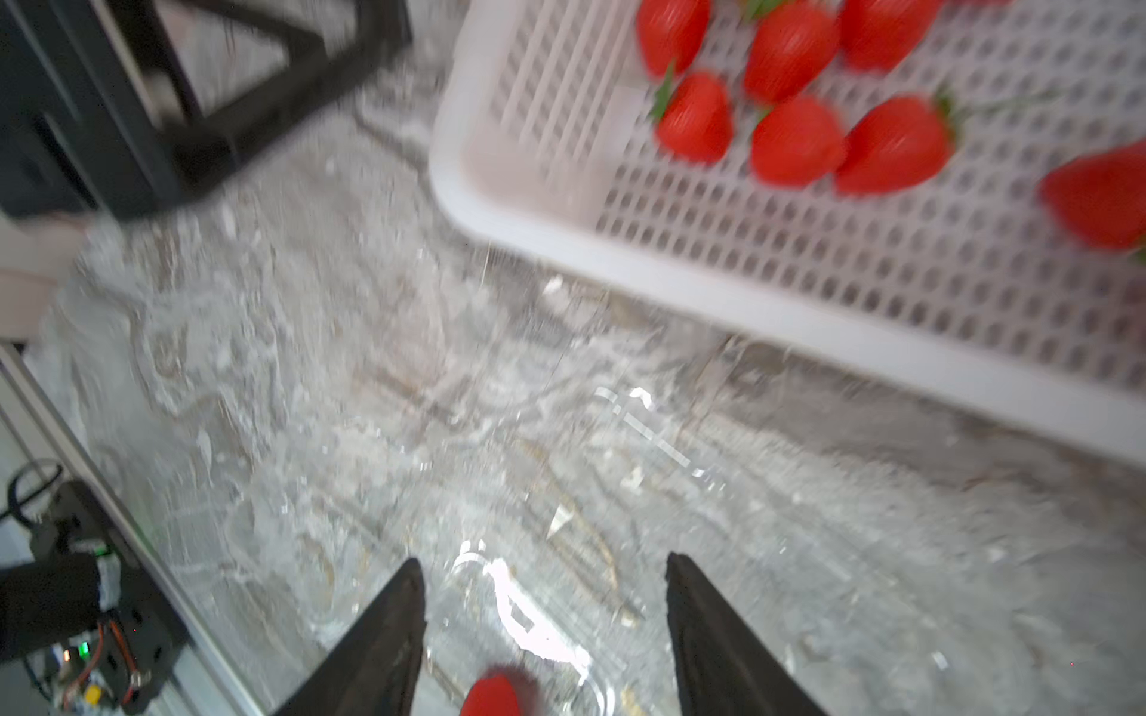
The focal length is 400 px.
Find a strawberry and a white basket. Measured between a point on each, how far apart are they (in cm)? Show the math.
Strawberry: pixel (797, 138), depth ~ 18.4 cm
White basket: pixel (933, 287), depth ~ 19.7 cm
Gap in the image plane ~ 9.8 cm
Depth gap = 19.7 - 18.4 = 1.3 cm
Straight-line distance = sqrt(gap in the image plane**2 + depth gap**2) = sqrt(9.8**2 + 1.3**2) = 9.9 cm
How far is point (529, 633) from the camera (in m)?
0.229
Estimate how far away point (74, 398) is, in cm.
38.2
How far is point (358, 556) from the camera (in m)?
0.268
